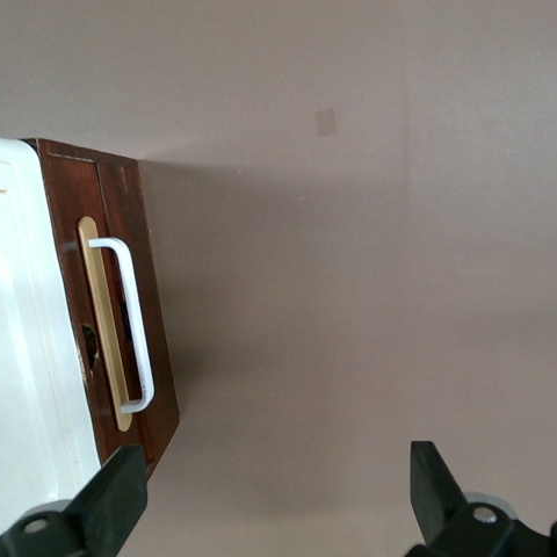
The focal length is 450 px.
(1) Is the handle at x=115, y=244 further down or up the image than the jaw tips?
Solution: Up.
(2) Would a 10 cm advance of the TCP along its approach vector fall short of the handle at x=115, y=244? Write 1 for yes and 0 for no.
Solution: 1
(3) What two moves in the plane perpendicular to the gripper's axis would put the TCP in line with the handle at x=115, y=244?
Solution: Left by 16.1 cm, then up by 4.8 cm.
